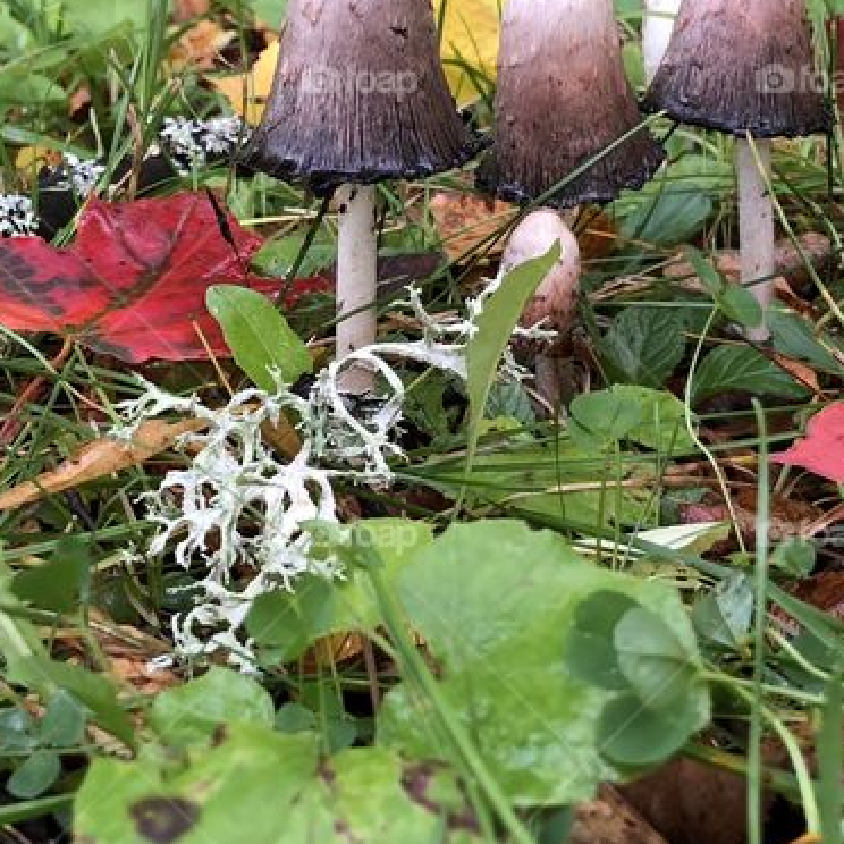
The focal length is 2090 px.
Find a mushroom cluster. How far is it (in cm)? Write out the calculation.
Pixel: (543, 85)
Endpoints: (271, 98), (815, 66)
Size in pixels = sqrt((815 - 271)^2 + (98 - 66)^2) = 545 px
Real size: about 10.4 cm
Depth = focal length * real size / size in pixels = 2090 * 10.4 / 545 = 39.9 cm
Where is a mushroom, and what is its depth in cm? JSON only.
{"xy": [359, 80], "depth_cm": 37.4}
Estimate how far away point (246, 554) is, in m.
0.35
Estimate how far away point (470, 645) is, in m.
0.30
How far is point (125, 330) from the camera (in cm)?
38.8
